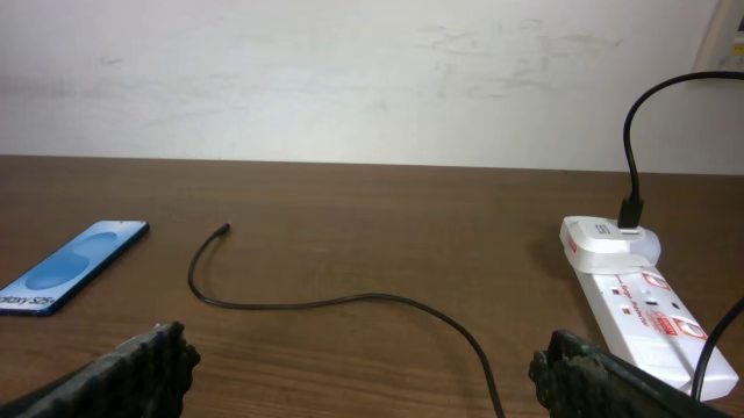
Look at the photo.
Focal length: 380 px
Question: Check whether the strip @ (x=634, y=295) sits less than 20 centimetres away from the jaw tips.
Answer: no

